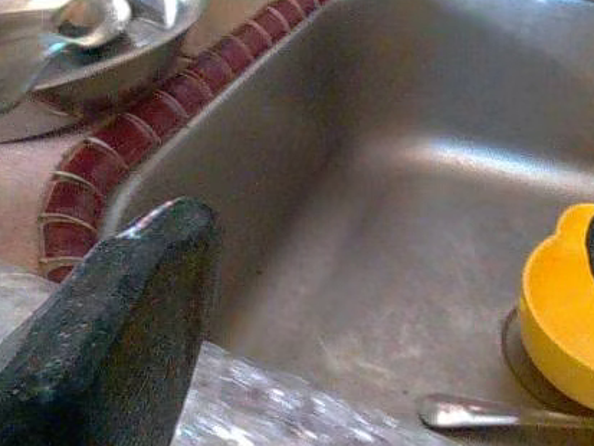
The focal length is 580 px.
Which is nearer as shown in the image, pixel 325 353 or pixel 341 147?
pixel 325 353

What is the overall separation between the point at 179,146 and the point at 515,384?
22.0 cm

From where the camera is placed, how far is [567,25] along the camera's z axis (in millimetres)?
339

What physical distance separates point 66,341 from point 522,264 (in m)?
0.345

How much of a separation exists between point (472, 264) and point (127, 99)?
0.240m

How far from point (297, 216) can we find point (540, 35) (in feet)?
0.647

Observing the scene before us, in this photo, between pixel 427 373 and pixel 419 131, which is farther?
pixel 419 131

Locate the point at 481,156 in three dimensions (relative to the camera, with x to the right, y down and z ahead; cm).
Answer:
(13.8, -5.0, 41.6)

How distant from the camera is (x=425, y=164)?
0.424 m

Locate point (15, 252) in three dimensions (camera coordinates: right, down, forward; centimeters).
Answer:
(-8.2, 0.8, 17.9)

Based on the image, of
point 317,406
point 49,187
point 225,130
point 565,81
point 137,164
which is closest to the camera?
point 317,406

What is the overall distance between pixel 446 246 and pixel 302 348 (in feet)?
0.394

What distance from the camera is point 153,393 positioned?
0.251 ft

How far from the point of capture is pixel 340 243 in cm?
38.5

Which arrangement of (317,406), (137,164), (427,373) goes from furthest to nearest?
(427,373), (137,164), (317,406)

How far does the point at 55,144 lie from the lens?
22.0 cm

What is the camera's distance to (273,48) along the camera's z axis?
11.92 inches

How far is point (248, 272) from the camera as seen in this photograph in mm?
334

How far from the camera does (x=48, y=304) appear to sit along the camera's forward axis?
0.232 feet

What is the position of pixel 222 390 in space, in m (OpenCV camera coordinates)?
(-0.014, 0.033, 0.117)

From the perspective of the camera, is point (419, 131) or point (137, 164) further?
point (419, 131)

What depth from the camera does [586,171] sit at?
1.278ft

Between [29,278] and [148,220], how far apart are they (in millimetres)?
77
